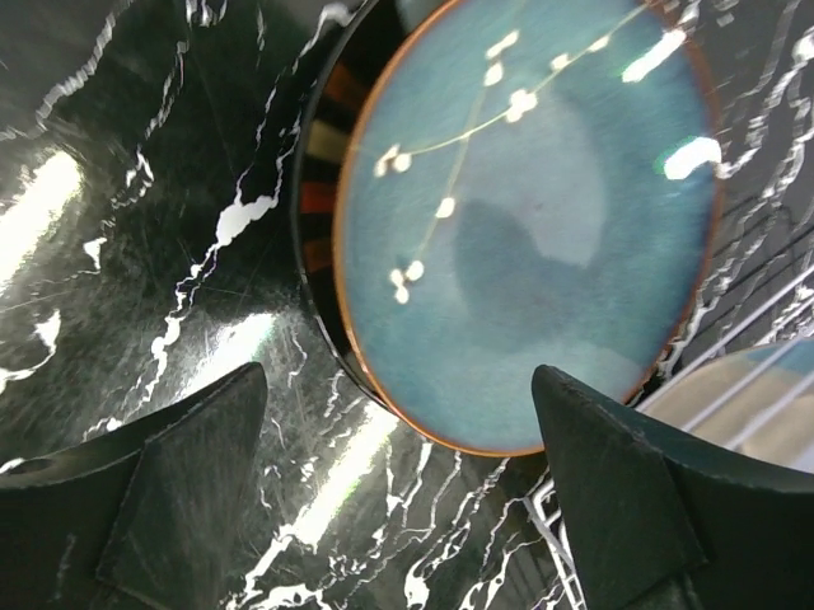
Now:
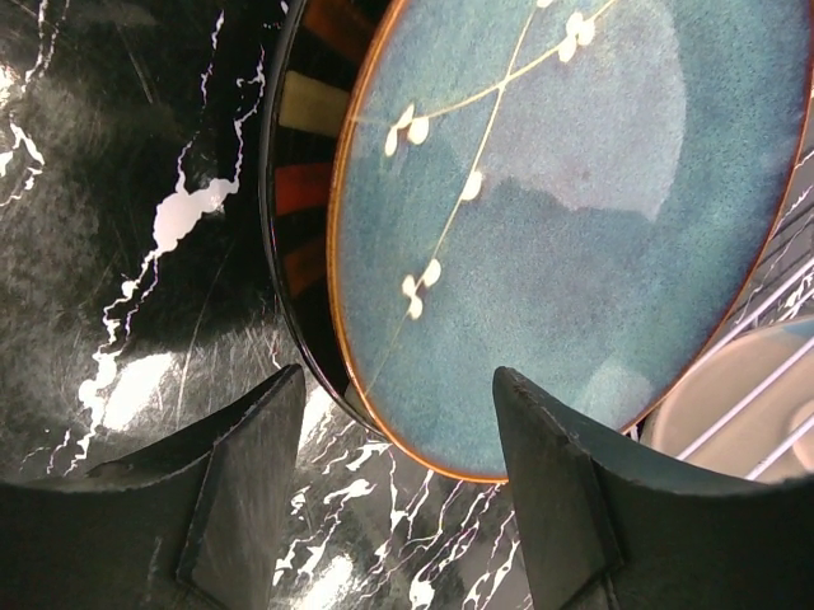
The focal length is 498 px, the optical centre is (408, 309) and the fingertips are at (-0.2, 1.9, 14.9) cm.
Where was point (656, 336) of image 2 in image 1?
[617, 346]
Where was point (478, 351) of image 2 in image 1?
[457, 341]
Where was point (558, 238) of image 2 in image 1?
[521, 255]
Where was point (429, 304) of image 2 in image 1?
[414, 295]
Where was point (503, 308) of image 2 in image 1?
[477, 308]
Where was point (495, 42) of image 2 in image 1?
[457, 107]
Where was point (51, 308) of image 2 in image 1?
[143, 279]
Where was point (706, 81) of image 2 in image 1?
[631, 141]
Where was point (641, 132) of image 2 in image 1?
[582, 177]
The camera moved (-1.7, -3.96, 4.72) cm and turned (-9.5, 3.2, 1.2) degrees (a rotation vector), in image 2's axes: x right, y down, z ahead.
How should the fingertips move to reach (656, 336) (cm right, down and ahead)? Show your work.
Match in image 1: (617, 346)
Lens distortion: small
With the camera's turn undone = (617, 346) rotated by (9.5, -3.2, -1.2) degrees = (585, 259)
Shift in y = 259 - 336 = -77 px
Pixels from centre = 259 - 309 = -50 px
Depth = (focal length · move down - pixels from centre · move ahead) / shift = (498 · (-3.96) - (-50) · 4.72) / (-77) = (-1972.08 - (-236)) / (-77) = -1736.08 / (-77) = 22.5 cm
Right of the camera = (x - centre x) · depth / focal length = (656 - 408) · 22.5 / 498 = 11.2 cm
Down from the camera = (y - centre y) · depth / focal length = (336 - 309) · 22.5 / 498 = 1.2 cm
Offset = (right, down, depth) - fingertips = (11.2, 1.2, 22.5) - (-0.2, 1.9, 14.9) = (11.4, -0.7, 7.6) cm
Is that point where the fingertips would close? no
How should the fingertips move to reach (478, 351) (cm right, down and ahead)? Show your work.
Match in image 1: (457, 341)
Lens distortion: small
With the camera's turn undone = (457, 341) rotated by (9.5, -3.2, -1.2) degrees = (429, 257)
Shift in y = 257 - 351 = -94 px
Pixels from centre = 257 - 309 = -52 px
Depth = (focal length · move down - pixels from centre · move ahead) / shift = (498 · (-3.96) - (-52) · 4.72) / (-94) = (-1972.08 - (-245.44)) / (-94) = -1726.64 / (-94) = 18.4 cm
Right of the camera = (x - centre x) · depth / focal length = (478 - 408) · 18.4 / 498 = 2.6 cm
Down from the camera = (y - centre y) · depth / focal length = (351 - 309) · 18.4 / 498 = 1.6 cm
Offset = (right, down, depth) - fingertips = (2.6, 1.6, 18.4) - (-0.2, 1.9, 14.9) = (2.8, -0.3, 3.5) cm
Is that point where the fingertips would close? no
